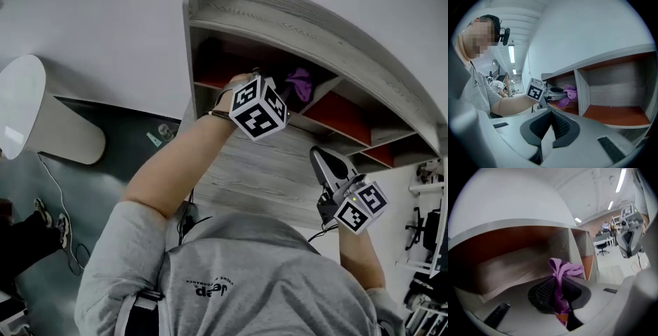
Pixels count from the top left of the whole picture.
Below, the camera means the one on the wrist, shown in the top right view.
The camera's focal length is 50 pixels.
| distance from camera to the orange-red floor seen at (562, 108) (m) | 0.281 |
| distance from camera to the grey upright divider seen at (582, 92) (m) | 0.186 |
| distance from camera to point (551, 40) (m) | 0.471 |
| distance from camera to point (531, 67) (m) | 1.177 |
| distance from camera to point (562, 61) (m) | 0.406 |
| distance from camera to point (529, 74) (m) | 1.349 |
